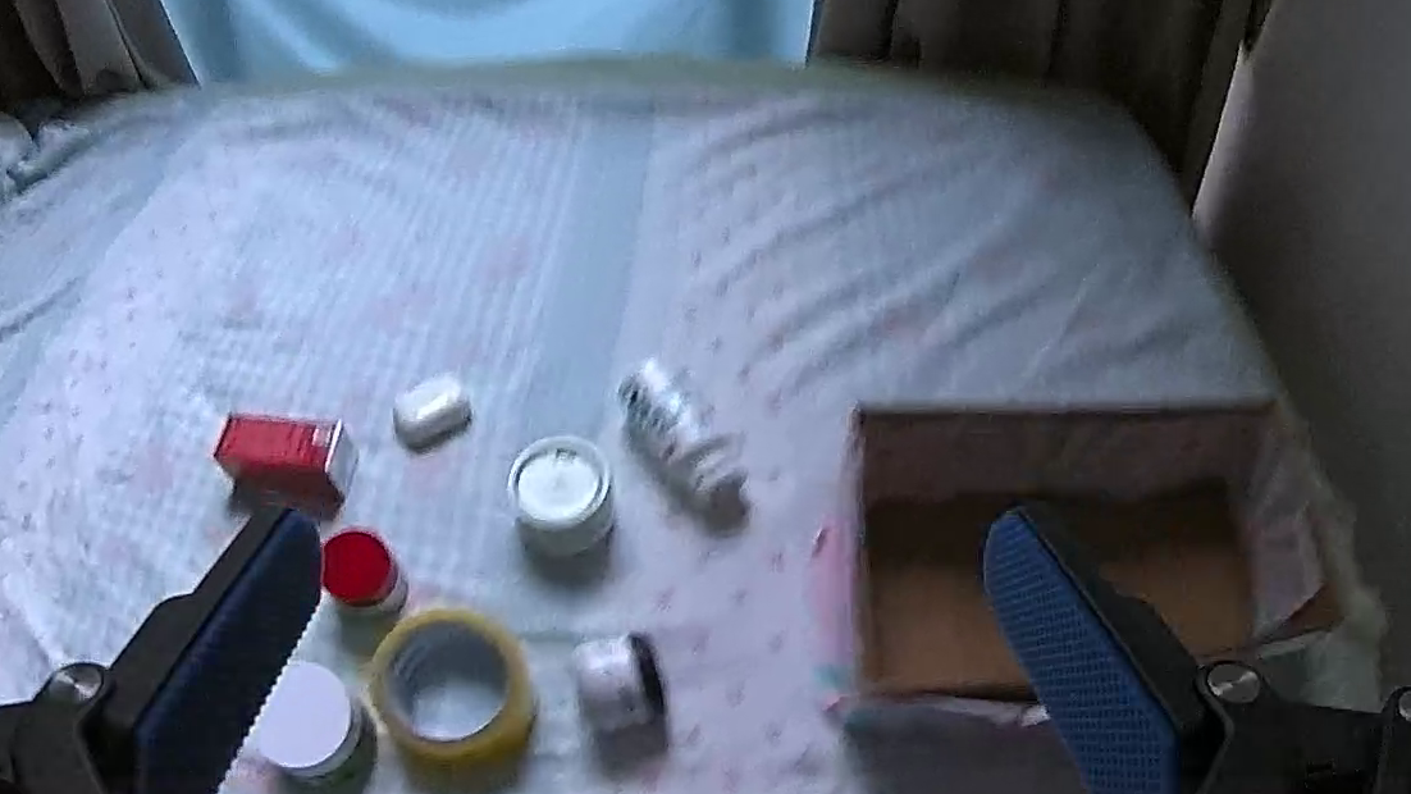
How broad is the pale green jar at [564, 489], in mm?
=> roughly 65mm
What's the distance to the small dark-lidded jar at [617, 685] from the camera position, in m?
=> roughly 0.390m
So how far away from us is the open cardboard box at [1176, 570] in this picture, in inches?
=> roughly 16.5in
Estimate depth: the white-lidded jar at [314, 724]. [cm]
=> roughly 37.1cm
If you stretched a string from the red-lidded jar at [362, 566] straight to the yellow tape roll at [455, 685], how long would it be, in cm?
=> roughly 9.5cm
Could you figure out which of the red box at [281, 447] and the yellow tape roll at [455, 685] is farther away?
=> the red box
